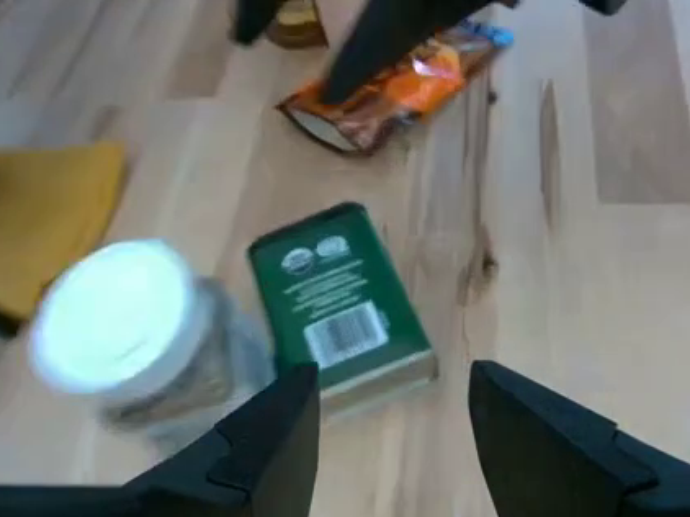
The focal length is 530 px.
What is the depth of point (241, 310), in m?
0.26
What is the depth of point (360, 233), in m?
0.23
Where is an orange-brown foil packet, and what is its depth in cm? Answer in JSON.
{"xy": [412, 89], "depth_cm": 28.8}
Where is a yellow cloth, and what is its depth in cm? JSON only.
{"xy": [0, 251], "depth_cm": 30.4}
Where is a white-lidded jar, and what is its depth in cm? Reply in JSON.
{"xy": [146, 344], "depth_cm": 13.4}
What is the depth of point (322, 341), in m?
0.21
